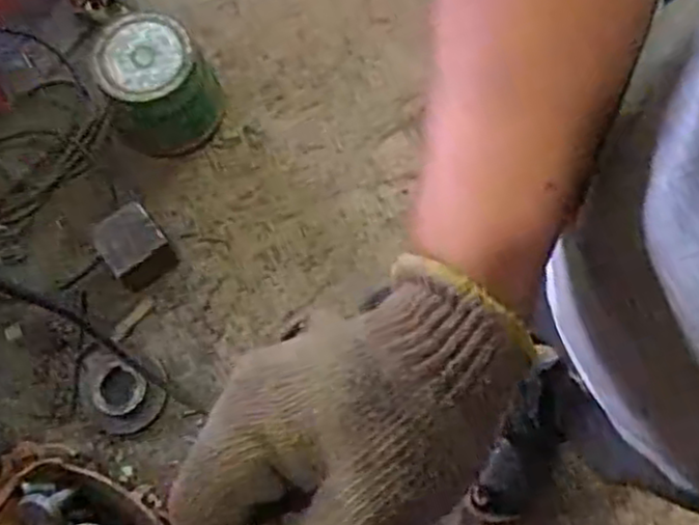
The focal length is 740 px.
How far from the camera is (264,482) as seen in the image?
0.775ft

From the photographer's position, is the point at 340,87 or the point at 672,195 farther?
the point at 340,87

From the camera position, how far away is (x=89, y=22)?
4.392 ft

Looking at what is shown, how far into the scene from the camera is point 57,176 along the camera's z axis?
1.317 metres

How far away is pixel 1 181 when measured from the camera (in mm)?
1302

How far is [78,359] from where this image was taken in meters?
1.202

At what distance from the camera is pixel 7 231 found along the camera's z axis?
1.297m

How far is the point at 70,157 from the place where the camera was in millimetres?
1333

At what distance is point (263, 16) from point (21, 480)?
923 millimetres

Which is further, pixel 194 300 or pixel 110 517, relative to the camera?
pixel 194 300

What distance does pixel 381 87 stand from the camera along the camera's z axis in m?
1.396

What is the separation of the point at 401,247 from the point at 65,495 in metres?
0.665

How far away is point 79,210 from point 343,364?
1.168 metres

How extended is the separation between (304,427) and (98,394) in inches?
40.72

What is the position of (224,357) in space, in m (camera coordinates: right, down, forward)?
(-0.211, 0.160, 1.253)

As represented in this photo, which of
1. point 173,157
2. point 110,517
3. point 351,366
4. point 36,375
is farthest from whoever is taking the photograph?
point 173,157

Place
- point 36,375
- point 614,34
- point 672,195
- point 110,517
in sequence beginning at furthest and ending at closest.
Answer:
point 36,375 > point 110,517 > point 614,34 > point 672,195

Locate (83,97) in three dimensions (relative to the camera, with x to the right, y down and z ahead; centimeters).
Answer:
(-49.9, -31.0, 139.4)

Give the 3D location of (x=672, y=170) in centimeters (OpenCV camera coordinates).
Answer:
(11.5, -3.3, 26.4)

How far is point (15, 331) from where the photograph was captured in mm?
1244

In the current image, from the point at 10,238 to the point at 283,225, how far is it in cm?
47.8

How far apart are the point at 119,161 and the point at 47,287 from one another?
254 millimetres

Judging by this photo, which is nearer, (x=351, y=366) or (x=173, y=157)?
(x=351, y=366)
